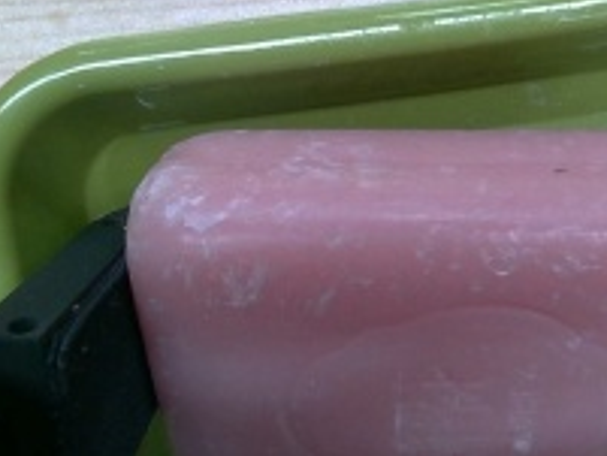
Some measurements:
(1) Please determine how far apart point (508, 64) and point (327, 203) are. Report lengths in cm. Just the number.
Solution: 4.3
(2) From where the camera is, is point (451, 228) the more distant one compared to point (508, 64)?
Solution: No
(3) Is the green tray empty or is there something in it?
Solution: It is not empty; a pink block is in it.
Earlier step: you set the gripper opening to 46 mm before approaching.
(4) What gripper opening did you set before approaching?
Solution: 46 mm
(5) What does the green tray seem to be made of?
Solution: glossy plastic or ceramic
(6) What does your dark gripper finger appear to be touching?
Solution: a pink block that looks like soap
